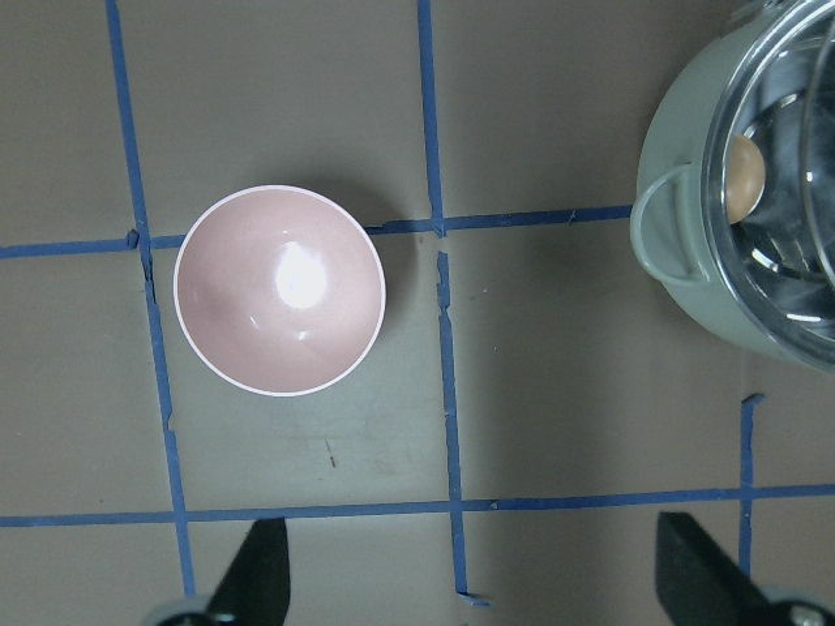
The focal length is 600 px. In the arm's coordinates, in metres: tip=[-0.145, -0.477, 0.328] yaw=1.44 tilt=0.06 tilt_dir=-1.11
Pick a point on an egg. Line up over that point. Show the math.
Egg: pixel (746, 163)
Where the gripper would land: (458, 328)
Gap right in the image ≈ 0.186 m
Gap up in the image ≈ 0.120 m
Image right, in the arm's axes = (cos(yaw), sin(yaw)) = (cos(1.44), sin(1.44)) = (0.130, 0.991)
Image up, in the arm's axes = (-sin(yaw), cos(yaw)) = (-0.991, 0.130)
Move = gap right * image right + gap up * image up = 0.186 * (0.130, 0.991) + 0.120 * (-0.991, 0.130) = (-0.095, 0.200) m
Target = tip + move = (-0.145, -0.477) + (-0.095, 0.200) = (-0.240, -0.277) m
Distance to move = sqrt((-0.095)^2 + 0.200^2) = 0.221 m
Lined up to begin with (within 0.02 m)? 0.221 >= 0.02, so no
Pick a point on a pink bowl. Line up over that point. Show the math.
Pink bowl: pixel (279, 286)
Where the gripper would land: (458, 328)
Gap right in the image ≈ -0.141 m
Gap up in the image ≈ 0.037 m
Image right, in the arm's axes = (cos(yaw), sin(yaw)) = (cos(1.44), sin(1.44)) = (0.130, 0.991)
Image up, in the arm's axes = (-sin(yaw), cos(yaw)) = (-0.991, 0.130)
Move = gap right * image right + gap up * image up = -0.141 * (0.130, 0.991) + 0.037 * (-0.991, 0.130) = (-0.055, -0.135) m
Target = tip + move = (-0.145, -0.477) + (-0.055, -0.135) = (-0.200, -0.612) m
Distance to move = sqrt((-0.055)^2 + (-0.135)^2) = 0.146 m
Lined up to begin with (within 0.02 m)? 0.146 >= 0.02, so no
